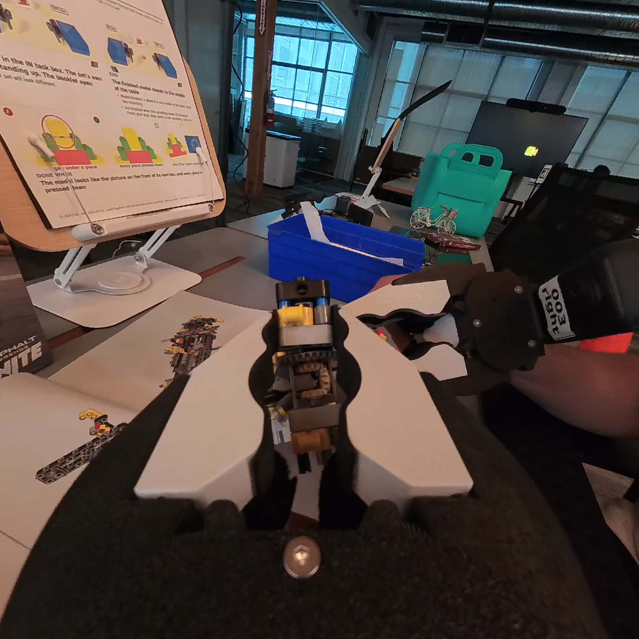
pixel column 205, row 78 distance from viewpoint (inches) = 192.1
pixel column 586, row 413 distance to camera (inches) = 13.9
pixel column 417, row 260 vs pixel column 546, row 480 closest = pixel column 546, row 480
camera depth of pixel column 96, row 353 (inches) = 14.1
measured depth of pixel column 527, row 0 (inches) = 179.5
pixel column 159, row 122 distance to camera (inches) = 17.3
